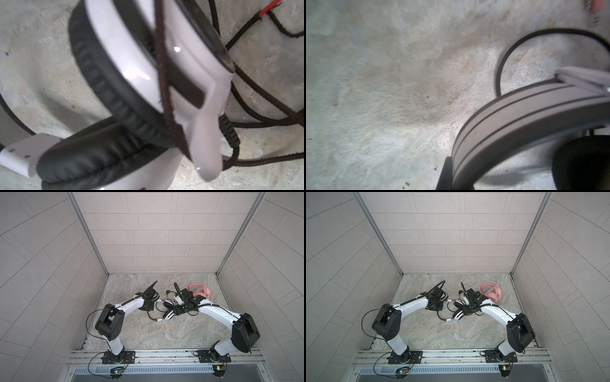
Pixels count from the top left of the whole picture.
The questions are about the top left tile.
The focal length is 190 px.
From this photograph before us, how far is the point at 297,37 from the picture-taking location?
0.471ft

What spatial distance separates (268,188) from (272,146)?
0.04 meters

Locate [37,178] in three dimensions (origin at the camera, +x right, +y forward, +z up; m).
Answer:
(-0.135, 0.244, -0.095)

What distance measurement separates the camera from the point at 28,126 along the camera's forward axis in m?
0.25

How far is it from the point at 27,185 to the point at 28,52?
5.87 inches

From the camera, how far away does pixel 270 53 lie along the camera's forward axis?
0.498 ft

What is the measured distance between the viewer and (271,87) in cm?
15.2

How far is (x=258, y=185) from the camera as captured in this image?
155 mm

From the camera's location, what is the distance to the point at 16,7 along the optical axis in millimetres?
245

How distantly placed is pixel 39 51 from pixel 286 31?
25.1 centimetres

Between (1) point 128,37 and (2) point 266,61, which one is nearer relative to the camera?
(1) point 128,37

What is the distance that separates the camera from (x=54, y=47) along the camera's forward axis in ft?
0.75

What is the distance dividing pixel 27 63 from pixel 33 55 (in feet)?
0.04

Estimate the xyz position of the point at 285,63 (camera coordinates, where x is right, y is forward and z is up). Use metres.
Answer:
(0.116, 0.147, 0.026)

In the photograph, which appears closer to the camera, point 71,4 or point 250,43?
point 250,43

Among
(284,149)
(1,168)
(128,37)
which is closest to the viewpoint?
(128,37)

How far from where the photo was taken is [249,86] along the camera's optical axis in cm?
15.8
